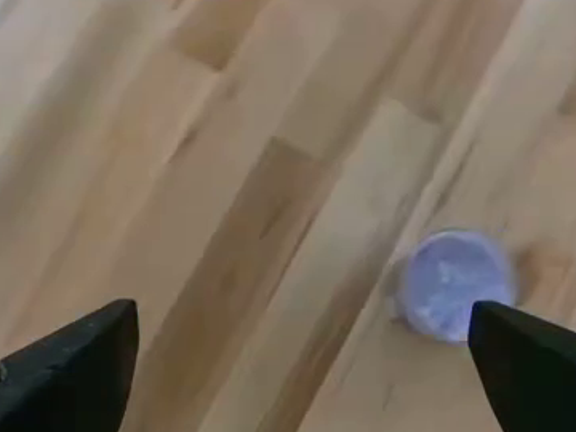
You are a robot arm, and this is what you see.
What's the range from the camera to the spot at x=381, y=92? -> approx. 0.30 metres
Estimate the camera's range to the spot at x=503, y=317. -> approx. 0.09 metres
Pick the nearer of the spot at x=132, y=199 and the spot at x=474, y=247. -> the spot at x=474, y=247
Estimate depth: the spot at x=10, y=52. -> approx. 0.30 metres
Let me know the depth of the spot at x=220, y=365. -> approx. 0.26 metres
